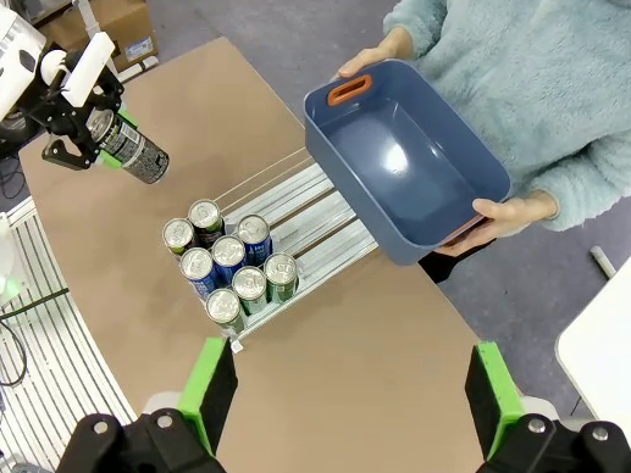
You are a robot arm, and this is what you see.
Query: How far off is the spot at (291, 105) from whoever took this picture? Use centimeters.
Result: 202.8cm
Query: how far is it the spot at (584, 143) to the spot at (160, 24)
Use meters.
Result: 2.314m
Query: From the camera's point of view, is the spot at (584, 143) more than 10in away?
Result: Yes
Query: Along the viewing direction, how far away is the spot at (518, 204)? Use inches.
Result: 22.4in
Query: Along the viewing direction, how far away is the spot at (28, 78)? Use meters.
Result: 0.331m
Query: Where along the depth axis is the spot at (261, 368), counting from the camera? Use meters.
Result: 0.743m
